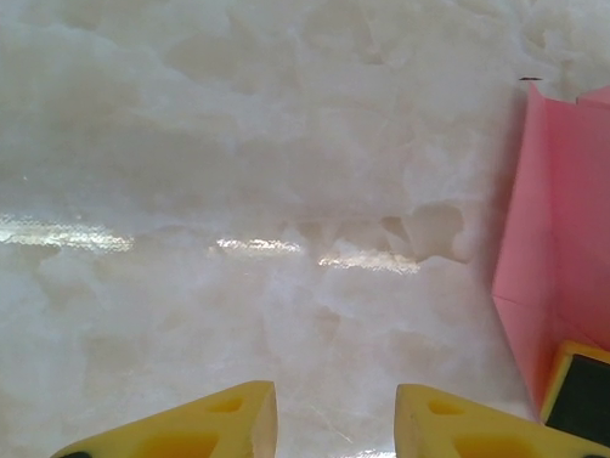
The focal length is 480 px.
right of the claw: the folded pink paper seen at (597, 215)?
Yes.
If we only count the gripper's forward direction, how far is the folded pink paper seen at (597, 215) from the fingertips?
11.9 cm.
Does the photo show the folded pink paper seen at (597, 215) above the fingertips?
Yes.
